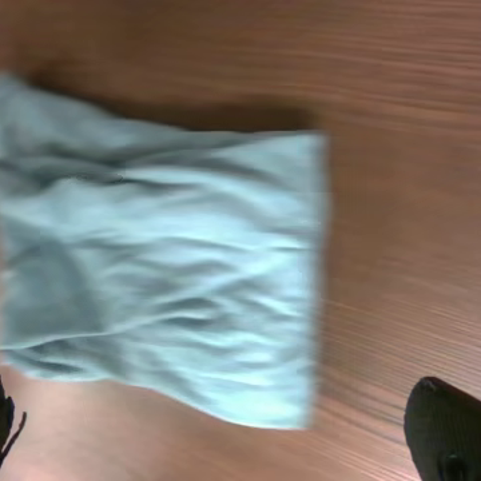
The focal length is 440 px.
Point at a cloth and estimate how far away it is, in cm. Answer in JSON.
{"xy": [159, 218], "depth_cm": 23.9}
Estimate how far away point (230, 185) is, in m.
0.224
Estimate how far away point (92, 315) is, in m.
0.268
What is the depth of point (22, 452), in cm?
37.9
